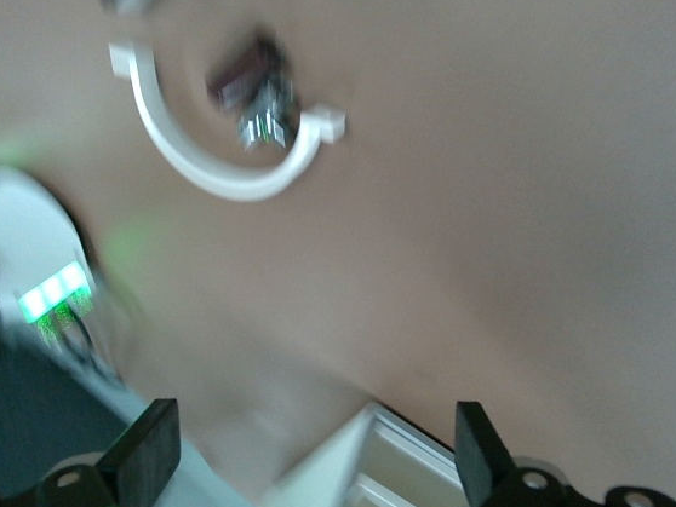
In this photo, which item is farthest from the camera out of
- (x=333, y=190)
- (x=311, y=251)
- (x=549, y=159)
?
(x=311, y=251)

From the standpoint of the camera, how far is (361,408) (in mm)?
551

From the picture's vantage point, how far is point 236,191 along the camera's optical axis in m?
0.401

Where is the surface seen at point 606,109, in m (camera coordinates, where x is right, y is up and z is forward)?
(0.164, 0.088, 0.280)

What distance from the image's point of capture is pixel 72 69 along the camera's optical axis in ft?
1.383

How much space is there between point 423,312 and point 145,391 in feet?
1.695

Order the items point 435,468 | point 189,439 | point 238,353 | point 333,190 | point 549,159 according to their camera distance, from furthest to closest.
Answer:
point 189,439, point 238,353, point 435,468, point 333,190, point 549,159

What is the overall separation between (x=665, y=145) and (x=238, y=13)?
0.296 meters

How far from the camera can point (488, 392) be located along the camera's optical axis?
457 millimetres

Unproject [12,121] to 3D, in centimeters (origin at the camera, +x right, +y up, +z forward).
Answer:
(-34.1, 13.9, 49.4)

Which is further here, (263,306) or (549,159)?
(263,306)

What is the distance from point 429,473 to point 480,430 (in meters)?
0.450

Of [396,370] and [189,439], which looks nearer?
[396,370]

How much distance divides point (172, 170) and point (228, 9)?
0.167m

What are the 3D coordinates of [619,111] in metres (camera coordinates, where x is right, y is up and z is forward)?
(0.171, 0.086, 0.278)

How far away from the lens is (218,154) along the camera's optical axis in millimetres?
415

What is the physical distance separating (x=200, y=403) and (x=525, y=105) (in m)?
0.601

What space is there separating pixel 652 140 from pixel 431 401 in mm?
325

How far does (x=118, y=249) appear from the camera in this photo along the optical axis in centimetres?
55.4

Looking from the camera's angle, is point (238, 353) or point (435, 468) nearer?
point (435, 468)

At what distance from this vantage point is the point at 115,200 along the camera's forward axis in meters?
0.502

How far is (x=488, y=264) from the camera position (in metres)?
0.374

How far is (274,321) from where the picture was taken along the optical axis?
0.518m
